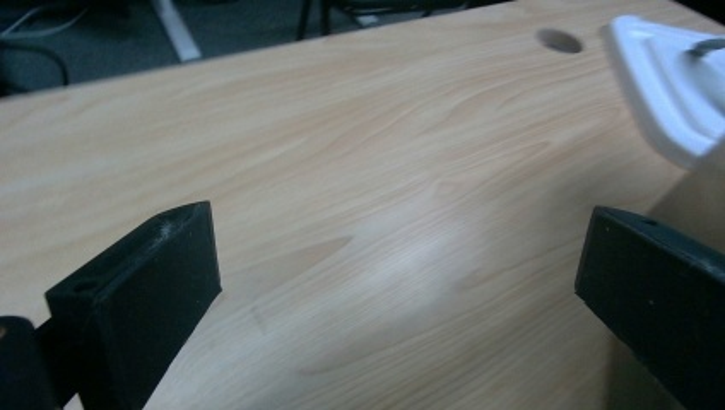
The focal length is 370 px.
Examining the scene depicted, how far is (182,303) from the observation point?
7.7 cm

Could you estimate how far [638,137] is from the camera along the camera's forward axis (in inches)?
11.67

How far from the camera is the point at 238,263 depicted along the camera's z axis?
0.632 feet

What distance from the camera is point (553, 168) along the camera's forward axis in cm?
26.3

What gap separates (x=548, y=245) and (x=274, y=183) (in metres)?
0.17

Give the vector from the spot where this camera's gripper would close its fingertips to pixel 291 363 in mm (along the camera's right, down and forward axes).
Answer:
(-42, 63, 53)

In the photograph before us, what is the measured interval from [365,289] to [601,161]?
208 mm

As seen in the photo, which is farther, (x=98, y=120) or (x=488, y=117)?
(x=488, y=117)

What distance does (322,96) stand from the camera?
11.19 inches

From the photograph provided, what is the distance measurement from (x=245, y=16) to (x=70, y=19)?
25.49 inches

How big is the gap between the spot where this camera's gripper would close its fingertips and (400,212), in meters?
0.11

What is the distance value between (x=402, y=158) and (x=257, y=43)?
141.8cm

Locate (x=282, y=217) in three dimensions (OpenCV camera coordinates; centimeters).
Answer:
(-4.6, 0.7, 21.3)

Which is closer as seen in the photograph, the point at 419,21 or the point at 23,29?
the point at 419,21

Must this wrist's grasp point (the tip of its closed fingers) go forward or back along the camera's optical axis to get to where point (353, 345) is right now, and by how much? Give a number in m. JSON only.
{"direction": "forward", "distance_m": 0.060}

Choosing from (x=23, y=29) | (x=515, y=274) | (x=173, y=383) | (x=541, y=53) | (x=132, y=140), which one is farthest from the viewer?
(x=23, y=29)

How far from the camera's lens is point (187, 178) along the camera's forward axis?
0.731ft

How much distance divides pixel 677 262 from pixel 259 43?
1.60m

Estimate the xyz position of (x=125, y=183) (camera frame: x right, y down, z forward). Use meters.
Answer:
(-0.138, -0.013, 0.216)

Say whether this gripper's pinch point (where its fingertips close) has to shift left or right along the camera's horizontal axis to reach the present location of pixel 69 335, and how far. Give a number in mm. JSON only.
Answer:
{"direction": "left", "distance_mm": 54}

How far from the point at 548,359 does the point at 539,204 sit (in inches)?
3.98

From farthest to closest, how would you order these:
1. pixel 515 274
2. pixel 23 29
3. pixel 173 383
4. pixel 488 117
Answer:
pixel 23 29, pixel 488 117, pixel 515 274, pixel 173 383

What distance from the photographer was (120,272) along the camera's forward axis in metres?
0.06

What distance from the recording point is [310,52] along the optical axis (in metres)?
0.32

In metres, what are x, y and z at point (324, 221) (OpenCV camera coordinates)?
(-0.022, 0.009, 0.215)

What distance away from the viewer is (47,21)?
139.4cm

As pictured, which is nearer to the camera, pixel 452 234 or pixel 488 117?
pixel 452 234
